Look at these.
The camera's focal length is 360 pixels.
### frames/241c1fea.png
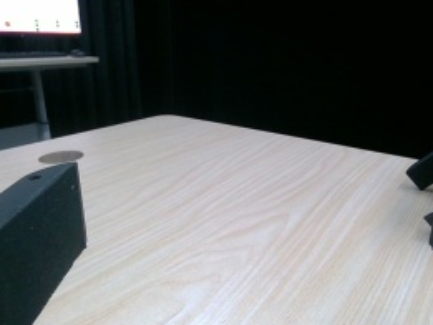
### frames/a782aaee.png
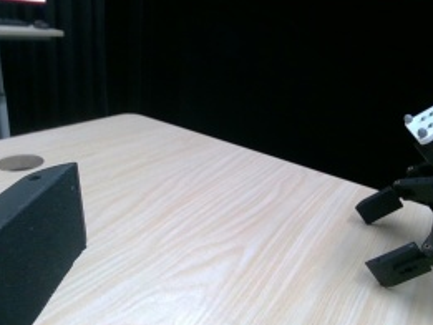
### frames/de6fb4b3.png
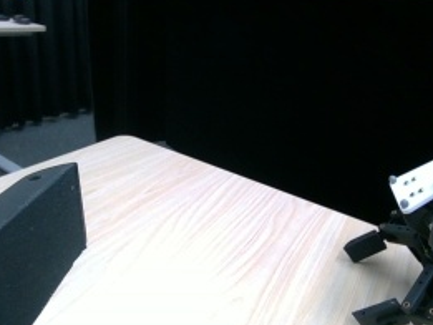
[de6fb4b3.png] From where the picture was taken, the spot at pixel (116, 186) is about 0.50 meters away.
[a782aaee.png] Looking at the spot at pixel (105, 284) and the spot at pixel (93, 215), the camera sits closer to the spot at pixel (105, 284).
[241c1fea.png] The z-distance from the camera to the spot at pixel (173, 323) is 0.18 meters.
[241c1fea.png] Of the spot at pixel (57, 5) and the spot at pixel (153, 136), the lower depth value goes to the spot at pixel (153, 136).
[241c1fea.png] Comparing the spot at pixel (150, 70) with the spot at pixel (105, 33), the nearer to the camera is the spot at pixel (150, 70).
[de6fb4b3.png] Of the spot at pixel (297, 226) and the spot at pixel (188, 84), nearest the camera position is the spot at pixel (297, 226).
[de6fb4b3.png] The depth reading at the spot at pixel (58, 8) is 2.35 meters.
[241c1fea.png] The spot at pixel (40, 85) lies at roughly 1.91 meters from the camera.
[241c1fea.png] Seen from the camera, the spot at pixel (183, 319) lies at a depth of 0.19 meters.
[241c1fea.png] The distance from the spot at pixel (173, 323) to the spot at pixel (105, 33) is 2.61 meters.
